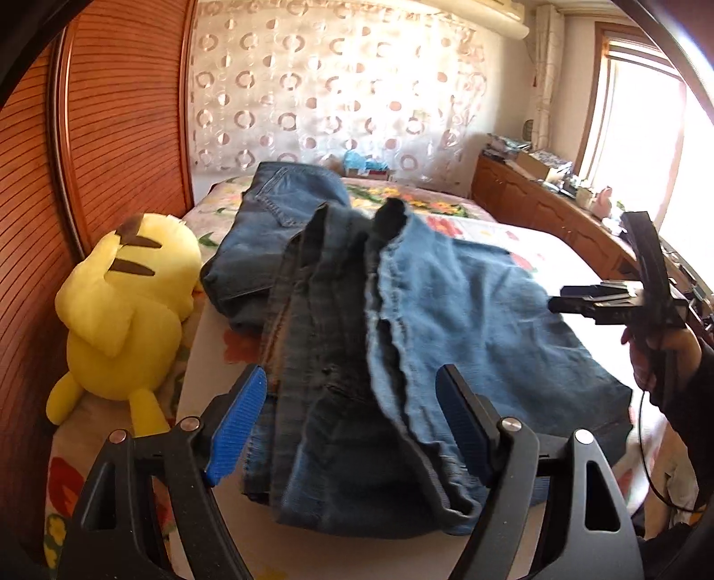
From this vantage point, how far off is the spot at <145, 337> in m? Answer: 0.329 m
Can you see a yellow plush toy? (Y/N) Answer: Y
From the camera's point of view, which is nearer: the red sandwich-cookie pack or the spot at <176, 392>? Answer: I can't answer that: there isn't a red sandwich-cookie pack in the photo.
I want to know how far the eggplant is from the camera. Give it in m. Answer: I can't spot any eggplant.
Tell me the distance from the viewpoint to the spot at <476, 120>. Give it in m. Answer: 1.642 m
